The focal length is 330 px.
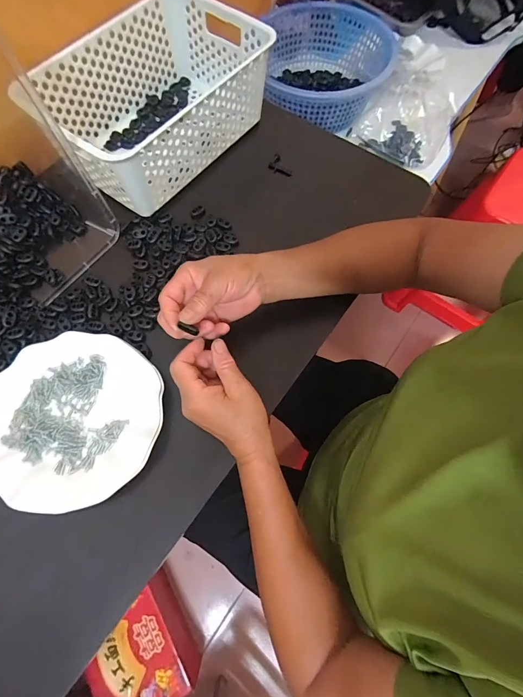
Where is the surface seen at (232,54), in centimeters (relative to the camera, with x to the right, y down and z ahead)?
(-4.6, -44.8, 50.8)

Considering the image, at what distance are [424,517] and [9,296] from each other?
0.489 meters

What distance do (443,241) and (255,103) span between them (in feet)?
1.189

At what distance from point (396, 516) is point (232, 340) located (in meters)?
0.266

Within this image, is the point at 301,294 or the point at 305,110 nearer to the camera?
the point at 301,294

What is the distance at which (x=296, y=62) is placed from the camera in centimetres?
73.2

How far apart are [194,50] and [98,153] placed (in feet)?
1.059

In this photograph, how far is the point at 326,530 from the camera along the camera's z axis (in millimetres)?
374

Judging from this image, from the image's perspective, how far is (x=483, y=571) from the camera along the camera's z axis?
7.31 inches

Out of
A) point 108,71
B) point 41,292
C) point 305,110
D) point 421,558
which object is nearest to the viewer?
point 421,558

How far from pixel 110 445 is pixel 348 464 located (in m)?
0.250

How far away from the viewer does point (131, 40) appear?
48.7cm

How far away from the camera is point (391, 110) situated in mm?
682

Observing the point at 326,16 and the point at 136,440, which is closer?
the point at 136,440

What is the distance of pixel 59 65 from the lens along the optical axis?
433 millimetres

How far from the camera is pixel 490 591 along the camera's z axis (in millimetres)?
177

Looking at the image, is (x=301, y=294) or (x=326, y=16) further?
(x=326, y=16)

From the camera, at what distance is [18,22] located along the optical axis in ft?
1.282

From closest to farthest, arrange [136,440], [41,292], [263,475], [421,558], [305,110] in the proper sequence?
[421,558] < [263,475] < [136,440] < [41,292] < [305,110]

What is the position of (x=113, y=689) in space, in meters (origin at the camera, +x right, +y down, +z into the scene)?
(-0.345, 0.790, 0.762)

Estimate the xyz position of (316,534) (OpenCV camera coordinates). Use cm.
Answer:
(6.0, 20.5, 37.0)

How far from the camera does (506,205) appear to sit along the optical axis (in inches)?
34.87

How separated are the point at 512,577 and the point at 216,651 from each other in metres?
1.054
